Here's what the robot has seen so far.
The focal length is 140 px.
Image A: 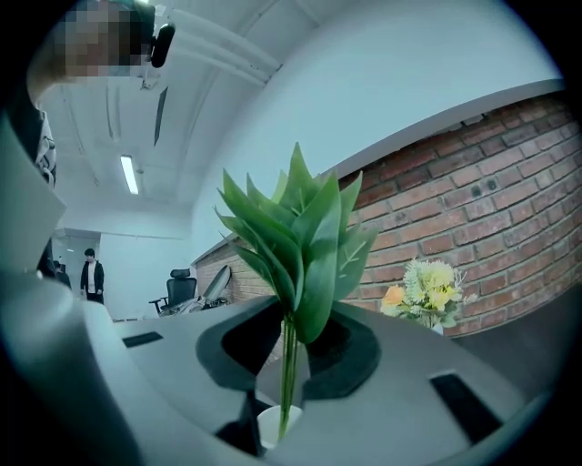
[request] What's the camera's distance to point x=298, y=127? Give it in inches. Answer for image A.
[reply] 23.2
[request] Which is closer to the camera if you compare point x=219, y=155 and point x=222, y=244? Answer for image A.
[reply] point x=222, y=244
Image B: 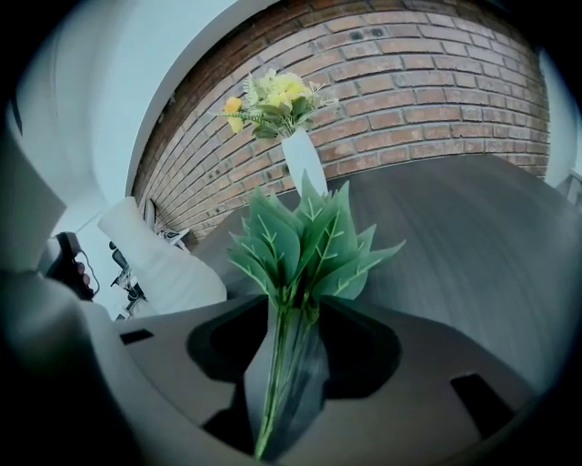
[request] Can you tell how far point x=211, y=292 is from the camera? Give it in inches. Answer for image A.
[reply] 43.7
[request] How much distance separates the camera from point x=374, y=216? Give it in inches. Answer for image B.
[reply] 9.1
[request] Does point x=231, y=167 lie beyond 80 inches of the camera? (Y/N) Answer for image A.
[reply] N
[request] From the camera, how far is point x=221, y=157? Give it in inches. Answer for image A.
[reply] 60.3
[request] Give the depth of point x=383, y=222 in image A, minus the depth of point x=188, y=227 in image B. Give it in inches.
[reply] -21.6
